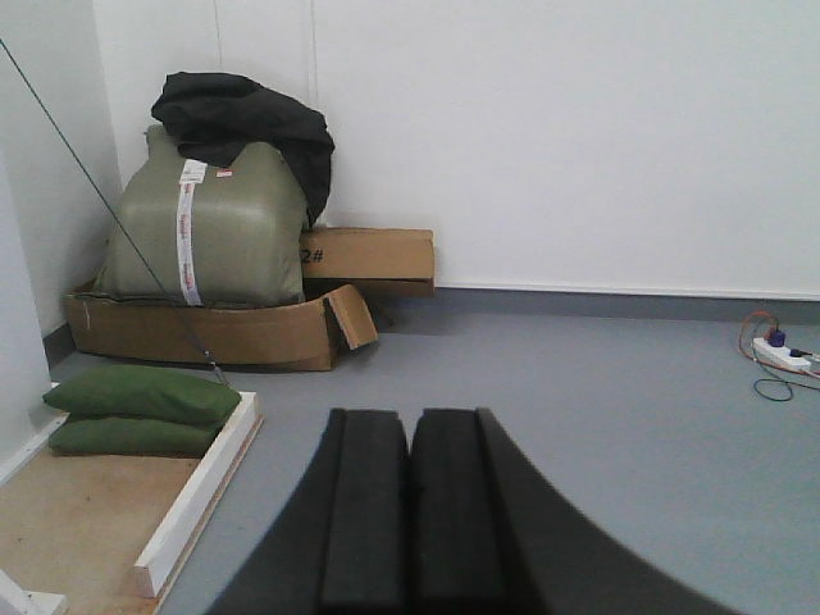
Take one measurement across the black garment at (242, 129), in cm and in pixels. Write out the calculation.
Actual size ~ 61.1 cm
Edge pixels: (162, 87), (330, 176)
Apparent size = sqrt((330 - 162)**2 + (176 - 87)**2) = 190 px
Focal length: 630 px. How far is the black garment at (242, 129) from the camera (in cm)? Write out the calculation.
Depth = focal length * actual size / apparent size = 630 * 61.1 / 190 = 202.6 cm
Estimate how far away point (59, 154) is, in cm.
210.0
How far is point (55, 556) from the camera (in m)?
1.286
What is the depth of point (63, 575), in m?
1.240
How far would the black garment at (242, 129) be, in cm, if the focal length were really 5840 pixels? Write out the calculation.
Depth = focal length * actual size / apparent size = 5840 * 61.1 / 190 = 1878.0 cm
